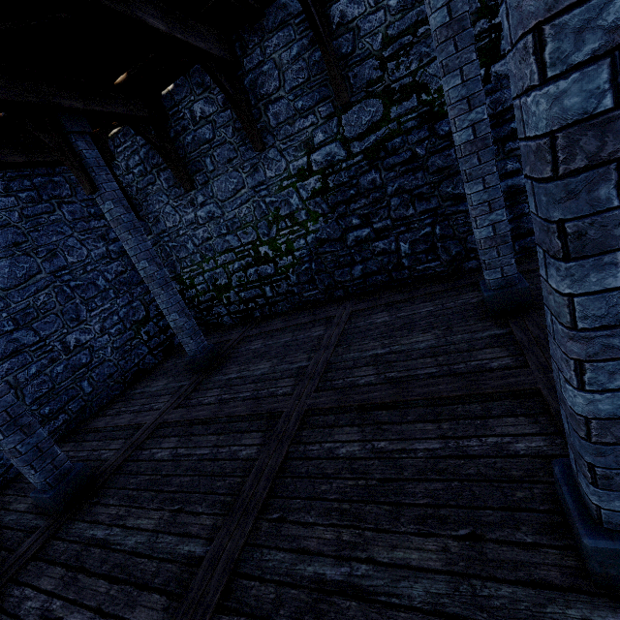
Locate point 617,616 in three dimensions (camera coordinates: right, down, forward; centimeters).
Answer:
(159, 159, 161)

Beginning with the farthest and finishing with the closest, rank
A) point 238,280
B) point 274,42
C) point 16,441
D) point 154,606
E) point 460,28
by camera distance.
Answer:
point 238,280 → point 274,42 → point 16,441 → point 460,28 → point 154,606

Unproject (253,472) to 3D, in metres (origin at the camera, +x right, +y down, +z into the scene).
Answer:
(-0.64, 1.84, 3.52)

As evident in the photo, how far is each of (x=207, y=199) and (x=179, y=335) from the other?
3669mm

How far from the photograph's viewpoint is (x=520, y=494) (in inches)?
90.1

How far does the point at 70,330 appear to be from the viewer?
7.27m

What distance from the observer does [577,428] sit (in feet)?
4.86

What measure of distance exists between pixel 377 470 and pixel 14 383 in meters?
7.31

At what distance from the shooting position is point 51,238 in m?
7.36

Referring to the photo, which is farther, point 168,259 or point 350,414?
point 168,259

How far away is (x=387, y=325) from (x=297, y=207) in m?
3.69

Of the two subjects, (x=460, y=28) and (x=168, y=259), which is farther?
(x=168, y=259)

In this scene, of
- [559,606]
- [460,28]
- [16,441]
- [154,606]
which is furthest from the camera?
[16,441]

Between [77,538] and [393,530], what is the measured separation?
3804mm

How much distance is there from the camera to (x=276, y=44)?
6113mm

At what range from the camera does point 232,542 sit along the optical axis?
2.82 metres

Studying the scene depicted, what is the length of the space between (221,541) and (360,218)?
244 inches

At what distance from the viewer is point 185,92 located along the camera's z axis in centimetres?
707

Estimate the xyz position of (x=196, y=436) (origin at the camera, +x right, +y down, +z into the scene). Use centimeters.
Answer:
(-173, 192, 471)

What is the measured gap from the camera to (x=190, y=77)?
6.89 metres

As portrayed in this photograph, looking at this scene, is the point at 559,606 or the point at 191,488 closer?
the point at 559,606

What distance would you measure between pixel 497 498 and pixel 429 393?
1303 millimetres

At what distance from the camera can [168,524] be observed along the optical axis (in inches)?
132
